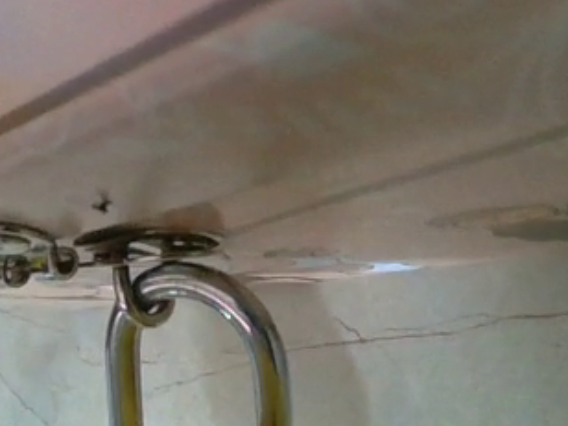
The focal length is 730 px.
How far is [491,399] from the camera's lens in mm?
113

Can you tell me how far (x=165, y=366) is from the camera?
0.562ft

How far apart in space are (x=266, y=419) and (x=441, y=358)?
0.146 ft

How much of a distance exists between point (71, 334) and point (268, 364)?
132 millimetres

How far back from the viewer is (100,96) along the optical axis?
0.162ft

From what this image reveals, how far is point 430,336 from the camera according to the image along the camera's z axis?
0.122m

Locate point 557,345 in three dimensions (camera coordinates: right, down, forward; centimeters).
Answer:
(4.0, 1.9, 10.7)

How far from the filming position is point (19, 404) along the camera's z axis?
0.219m

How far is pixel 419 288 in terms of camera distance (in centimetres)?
12.5

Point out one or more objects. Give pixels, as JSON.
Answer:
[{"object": "hasp", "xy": [59, 246]}]

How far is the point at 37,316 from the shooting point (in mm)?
218

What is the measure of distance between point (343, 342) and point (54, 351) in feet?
0.353

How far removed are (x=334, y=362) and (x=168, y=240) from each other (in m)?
0.058

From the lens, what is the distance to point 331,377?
136 millimetres

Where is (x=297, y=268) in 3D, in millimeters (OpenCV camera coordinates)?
(2, 9, 121)
